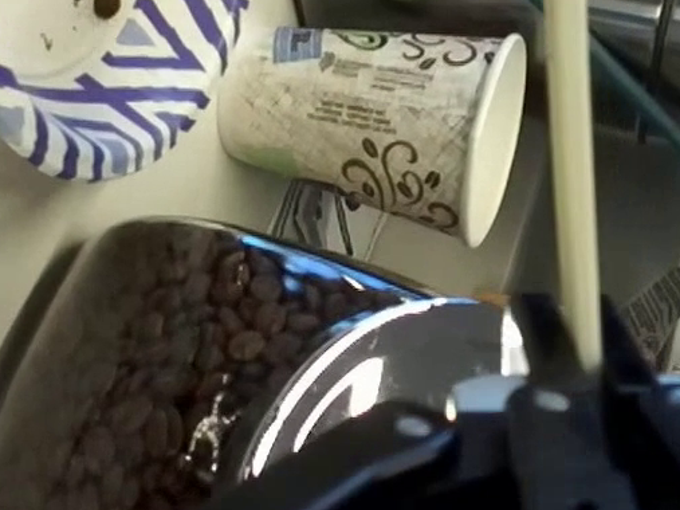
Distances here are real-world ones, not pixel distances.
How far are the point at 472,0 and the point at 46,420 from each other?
0.25 meters

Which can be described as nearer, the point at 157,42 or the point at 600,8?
the point at 157,42

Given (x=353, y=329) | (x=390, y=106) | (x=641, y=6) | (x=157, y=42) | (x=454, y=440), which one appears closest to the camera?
(x=454, y=440)

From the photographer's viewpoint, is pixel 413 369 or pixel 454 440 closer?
pixel 454 440

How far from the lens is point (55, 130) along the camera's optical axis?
25.0 cm

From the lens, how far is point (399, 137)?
379 mm

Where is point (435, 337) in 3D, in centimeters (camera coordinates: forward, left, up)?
(25.9, -2.5, -2.2)

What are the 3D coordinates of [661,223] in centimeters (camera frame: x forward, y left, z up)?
(59.9, -19.8, 1.9)

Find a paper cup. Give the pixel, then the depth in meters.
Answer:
[360,112], 0.384 meters

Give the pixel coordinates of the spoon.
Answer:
(570, 105)

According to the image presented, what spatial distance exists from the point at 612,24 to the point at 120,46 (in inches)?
8.34

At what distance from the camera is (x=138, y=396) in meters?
0.26

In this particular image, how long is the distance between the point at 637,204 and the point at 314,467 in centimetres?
52.9

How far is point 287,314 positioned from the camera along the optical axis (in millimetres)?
267

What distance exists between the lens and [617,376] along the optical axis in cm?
13.6

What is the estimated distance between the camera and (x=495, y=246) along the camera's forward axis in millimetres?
608

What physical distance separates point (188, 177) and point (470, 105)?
0.12 metres

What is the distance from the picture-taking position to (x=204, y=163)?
1.352 ft

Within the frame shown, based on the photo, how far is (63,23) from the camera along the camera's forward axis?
0.30 meters
